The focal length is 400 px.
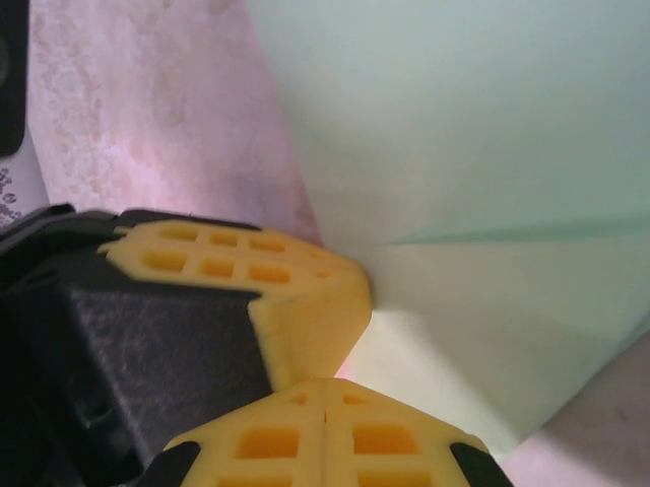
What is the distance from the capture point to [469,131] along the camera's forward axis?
7.9cm

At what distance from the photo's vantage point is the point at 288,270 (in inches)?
3.81

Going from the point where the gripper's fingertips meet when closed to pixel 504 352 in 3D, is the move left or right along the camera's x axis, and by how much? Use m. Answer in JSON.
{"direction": "right", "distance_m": 0.038}

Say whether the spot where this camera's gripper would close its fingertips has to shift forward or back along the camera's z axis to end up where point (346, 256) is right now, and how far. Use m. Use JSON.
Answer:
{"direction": "forward", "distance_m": 0.021}

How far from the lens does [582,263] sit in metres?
0.07

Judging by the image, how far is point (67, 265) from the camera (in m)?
0.08

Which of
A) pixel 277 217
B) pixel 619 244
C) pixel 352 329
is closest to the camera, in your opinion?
pixel 619 244

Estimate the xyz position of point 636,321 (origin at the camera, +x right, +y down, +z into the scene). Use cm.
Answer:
(5.2, 1.2, 6.6)

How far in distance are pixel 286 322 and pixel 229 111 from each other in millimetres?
93

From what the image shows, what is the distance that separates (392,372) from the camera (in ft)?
0.37

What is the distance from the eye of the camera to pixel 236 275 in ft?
0.29

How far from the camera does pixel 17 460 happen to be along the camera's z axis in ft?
0.23

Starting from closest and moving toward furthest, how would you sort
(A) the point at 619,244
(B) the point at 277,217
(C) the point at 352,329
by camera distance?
(A) the point at 619,244
(C) the point at 352,329
(B) the point at 277,217

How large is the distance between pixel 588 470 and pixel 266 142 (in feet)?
0.39

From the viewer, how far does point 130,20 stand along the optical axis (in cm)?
18.6

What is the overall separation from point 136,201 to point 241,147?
133mm

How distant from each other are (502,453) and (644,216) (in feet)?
0.20

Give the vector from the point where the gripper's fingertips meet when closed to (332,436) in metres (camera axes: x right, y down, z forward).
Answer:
(0.001, -0.005, -0.029)

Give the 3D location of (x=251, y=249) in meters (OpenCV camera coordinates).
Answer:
(-0.019, 0.000, 0.103)

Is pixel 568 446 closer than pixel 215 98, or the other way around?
pixel 568 446

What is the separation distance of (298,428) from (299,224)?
71 millimetres

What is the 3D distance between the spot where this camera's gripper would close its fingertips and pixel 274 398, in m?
0.02

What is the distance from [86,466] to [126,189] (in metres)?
0.21

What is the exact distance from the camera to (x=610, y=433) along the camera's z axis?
73mm

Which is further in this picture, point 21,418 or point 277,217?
point 277,217

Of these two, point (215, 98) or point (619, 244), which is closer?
point (619, 244)

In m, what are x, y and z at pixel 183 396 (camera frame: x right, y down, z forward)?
(-0.028, 0.029, 0.078)
